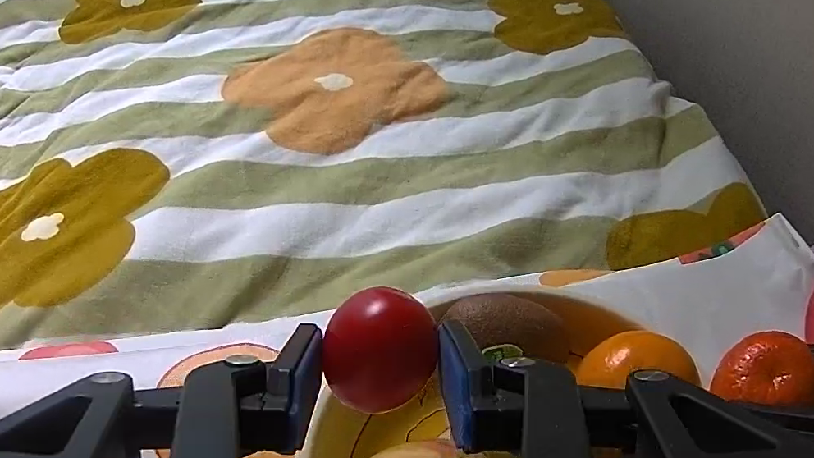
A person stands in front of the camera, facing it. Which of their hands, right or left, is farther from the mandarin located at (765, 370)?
Right
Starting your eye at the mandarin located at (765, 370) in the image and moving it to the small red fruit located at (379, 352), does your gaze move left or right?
Left
